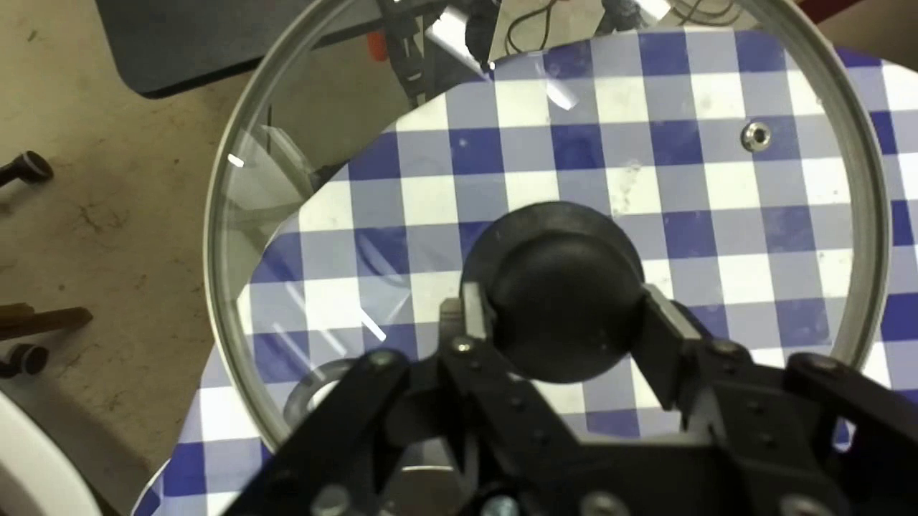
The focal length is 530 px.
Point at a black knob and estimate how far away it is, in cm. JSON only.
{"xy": [566, 309], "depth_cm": 15.4}
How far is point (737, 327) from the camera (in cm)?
44.0
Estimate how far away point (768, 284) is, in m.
0.445
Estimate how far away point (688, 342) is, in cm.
12.9
